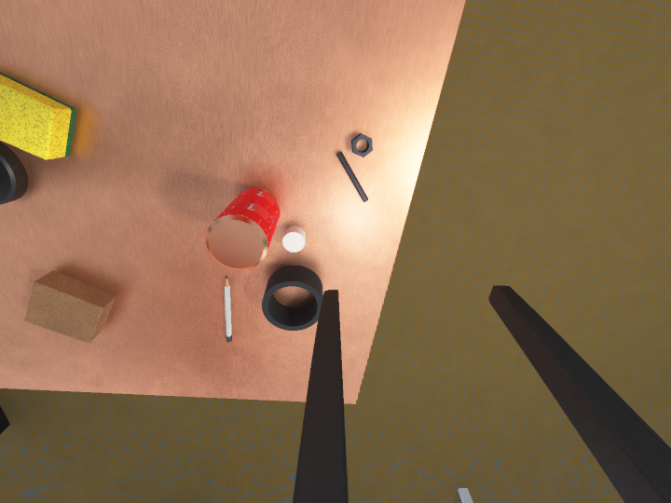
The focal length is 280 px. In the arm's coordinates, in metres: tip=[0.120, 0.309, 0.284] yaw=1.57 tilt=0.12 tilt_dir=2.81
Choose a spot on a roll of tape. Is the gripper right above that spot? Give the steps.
Roll of tape: at (293, 314)
Spot straight below the gripper: (346, 167)
Gap right in the image ≈ -0.093 m
Gap up in the image ≈ -0.237 m
Image right, in the arm's axes = (cos(yaw), sin(yaw)) = (cos(1.57), sin(1.57)) = (0.001, 1.000)
Image up, in the arm's axes = (-sin(yaw), cos(yaw)) = (-1.000, 0.001)
Move = gap right · image right + gap up · image up = -0.093 · (0.001, 1.000) + (-0.237) · (-1.000, 0.001) = (0.237, -0.093) m
Goal = tip + move = (0.120, 0.309) + (0.237, -0.093) = (0.357, 0.216) m
Distance to move = √(0.237² + (-0.093)²) = 0.255 m
Lined up (within 0.02 m)? 0.255 ≥ 0.02, so no
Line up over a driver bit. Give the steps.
Driver bit: at (351, 176)
Spot straight below the gripper: (346, 167)
Gap right in the image ≈ 0.006 m
Gap up in the image ≈ -0.012 m
Image right, in the arm's axes = (cos(yaw), sin(yaw)) = (cos(1.57), sin(1.57)) = (0.001, 1.000)
Image up, in the arm's axes = (-sin(yaw), cos(yaw)) = (-1.000, 0.001)
Move = gap right · image right + gap up · image up = 0.006 · (0.001, 1.000) + (-0.012) · (-1.000, 0.001) = (0.012, 0.006) m
Goal = tip + move = (0.120, 0.309) + (0.012, 0.006) = (0.132, 0.315) m
Distance to move = √(0.012² + 0.006²) = 0.013 m
Already lined up (within 0.02 m)? 0.013 < 0.02, so yes
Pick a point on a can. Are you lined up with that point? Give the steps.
Can: at (243, 230)
Spot straight below the gripper: (346, 167)
Gap right in the image ≈ -0.120 m
Gap up in the image ≈ -0.041 m
Image right, in the arm's axes = (cos(yaw), sin(yaw)) = (cos(1.57), sin(1.57)) = (0.001, 1.000)
Image up, in the arm's axes = (-sin(yaw), cos(yaw)) = (-1.000, 0.001)
Move = gap right · image right + gap up · image up = -0.120 · (0.001, 1.000) + (-0.041) · (-1.000, 0.001) = (0.041, -0.120) m
Goal = tip + move = (0.120, 0.309) + (0.041, -0.120) = (0.161, 0.189) m
Distance to move = √(0.041² + (-0.120)²) = 0.127 m
Lined up (within 0.02 m)? 0.127 ≥ 0.02, so no
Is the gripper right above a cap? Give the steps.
Cap: at (294, 238)
Spot straight below the gripper: (346, 167)
Gap right in the image ≈ -0.079 m
Gap up in the image ≈ -0.095 m
Image right, in the arm's axes = (cos(yaw), sin(yaw)) = (cos(1.57), sin(1.57)) = (0.001, 1.000)
Image up, in the arm's axes = (-sin(yaw), cos(yaw)) = (-1.000, 0.001)
Move = gap right · image right + gap up · image up = -0.079 · (0.001, 1.000) + (-0.095) · (-1.000, 0.001) = (0.095, -0.079) m
Goal = tip + move = (0.120, 0.309) + (0.095, -0.079) = (0.215, 0.230) m
Distance to move = √(0.095² + (-0.079)²) = 0.124 m
Lined up (within 0.02 m)? 0.124 ≥ 0.02, so no
